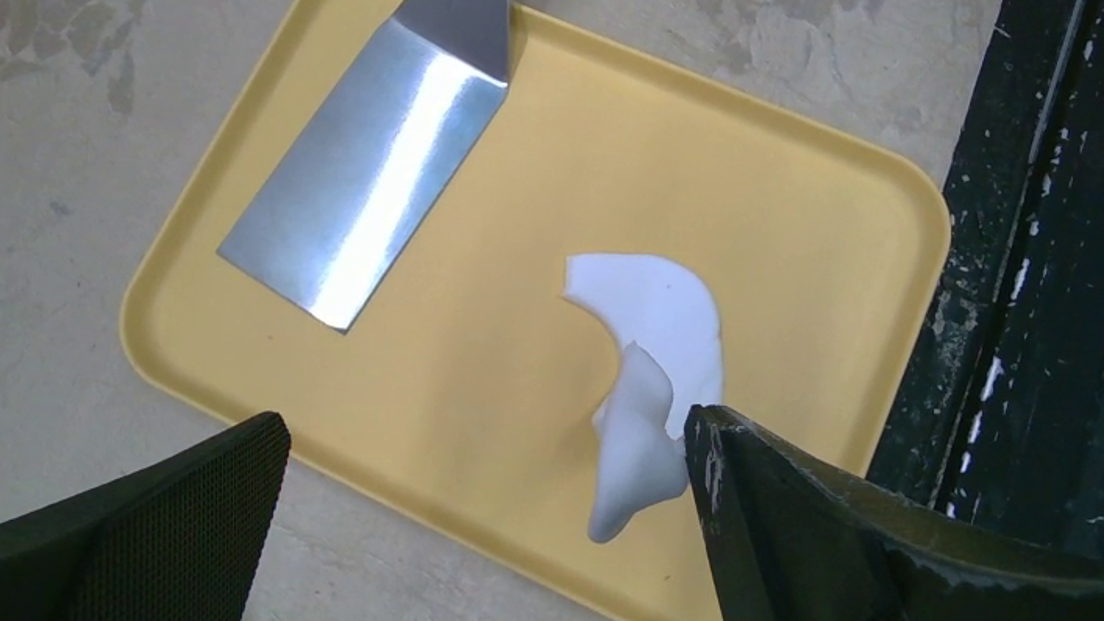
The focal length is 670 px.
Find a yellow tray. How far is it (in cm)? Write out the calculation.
Pixel: (633, 159)
Opposite edges: (424, 523), (656, 59)
Span in pixels = sqrt((656 - 424)^2 + (523 - 59)^2) = 519 px
Physical span: about 22.2 cm
Distance = focal length * physical span / span in pixels = 670 * 22.2 / 519 = 28.7 cm
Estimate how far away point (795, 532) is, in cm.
10.2
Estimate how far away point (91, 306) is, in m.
0.298
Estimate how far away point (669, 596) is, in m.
0.262
